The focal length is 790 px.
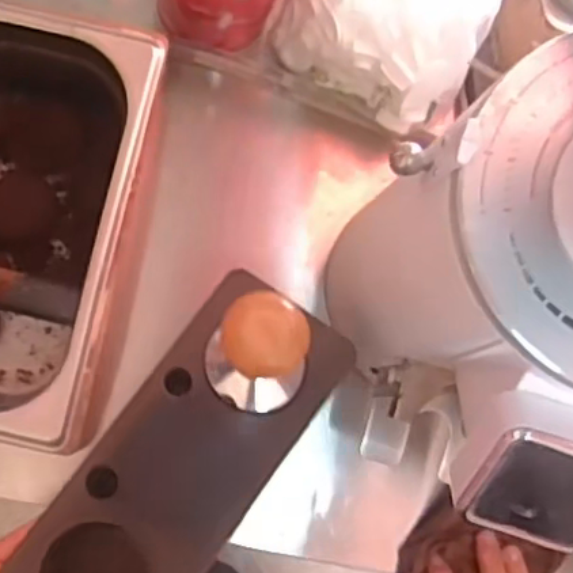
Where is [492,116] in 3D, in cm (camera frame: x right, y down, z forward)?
(8.5, -7.2, 35.3)

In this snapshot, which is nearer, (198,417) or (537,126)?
(537,126)

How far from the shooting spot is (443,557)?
55.9cm

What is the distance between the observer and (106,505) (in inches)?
16.85

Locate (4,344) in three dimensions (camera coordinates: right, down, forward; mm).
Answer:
(-203, 42, 542)

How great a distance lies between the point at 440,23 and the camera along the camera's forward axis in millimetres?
540

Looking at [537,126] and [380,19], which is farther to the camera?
[380,19]

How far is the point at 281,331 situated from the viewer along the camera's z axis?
390 mm

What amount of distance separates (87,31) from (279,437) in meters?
0.276

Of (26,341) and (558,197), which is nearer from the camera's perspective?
(558,197)

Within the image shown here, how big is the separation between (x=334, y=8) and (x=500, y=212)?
242 mm

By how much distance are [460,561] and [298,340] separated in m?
0.253

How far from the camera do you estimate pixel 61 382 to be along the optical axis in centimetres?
45.2

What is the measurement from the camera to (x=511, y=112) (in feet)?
1.167

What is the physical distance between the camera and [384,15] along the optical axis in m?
0.531

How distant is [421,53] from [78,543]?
38.8cm

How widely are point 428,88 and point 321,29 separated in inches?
3.25

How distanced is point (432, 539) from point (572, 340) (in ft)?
0.891

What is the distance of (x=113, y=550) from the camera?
48.0 cm

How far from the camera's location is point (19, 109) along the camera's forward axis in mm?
540

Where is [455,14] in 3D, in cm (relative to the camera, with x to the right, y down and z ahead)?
(10.7, -17.8, 54.2)

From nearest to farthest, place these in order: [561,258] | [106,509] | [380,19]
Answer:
[561,258], [106,509], [380,19]

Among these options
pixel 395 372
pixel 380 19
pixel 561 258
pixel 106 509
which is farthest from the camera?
pixel 380 19
